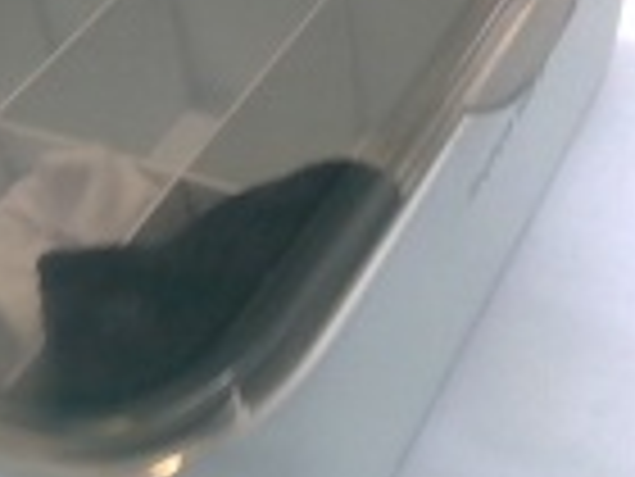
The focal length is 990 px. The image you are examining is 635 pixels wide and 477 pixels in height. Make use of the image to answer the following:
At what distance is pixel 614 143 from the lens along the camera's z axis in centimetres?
28.4

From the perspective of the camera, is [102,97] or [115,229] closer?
[115,229]

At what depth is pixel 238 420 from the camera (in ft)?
0.482

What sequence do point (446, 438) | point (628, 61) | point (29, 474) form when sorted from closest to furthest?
point (29, 474)
point (446, 438)
point (628, 61)

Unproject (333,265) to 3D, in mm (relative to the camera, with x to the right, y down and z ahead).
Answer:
(2, 4, 163)

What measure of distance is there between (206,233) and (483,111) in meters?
0.058

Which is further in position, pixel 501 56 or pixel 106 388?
pixel 501 56

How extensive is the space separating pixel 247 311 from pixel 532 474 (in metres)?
0.091

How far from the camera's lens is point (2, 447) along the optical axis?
5.91 inches

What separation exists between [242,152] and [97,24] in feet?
0.255

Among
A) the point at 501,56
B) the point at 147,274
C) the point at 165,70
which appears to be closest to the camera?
the point at 147,274

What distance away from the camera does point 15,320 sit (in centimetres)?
17.2

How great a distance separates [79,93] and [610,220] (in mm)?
141

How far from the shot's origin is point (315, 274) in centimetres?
16.2

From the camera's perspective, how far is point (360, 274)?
0.162 m

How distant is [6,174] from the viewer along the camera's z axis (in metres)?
0.229

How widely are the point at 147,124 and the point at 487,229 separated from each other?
0.083 m

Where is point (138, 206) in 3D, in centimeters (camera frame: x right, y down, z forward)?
(-4.0, -0.7, 21.4)

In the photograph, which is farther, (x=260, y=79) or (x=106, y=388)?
(x=260, y=79)

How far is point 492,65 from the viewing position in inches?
7.60

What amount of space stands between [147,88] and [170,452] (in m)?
0.126

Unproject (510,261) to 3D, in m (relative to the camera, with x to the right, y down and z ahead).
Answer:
(0.048, 0.005, 0.260)

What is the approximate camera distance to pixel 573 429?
0.740 ft
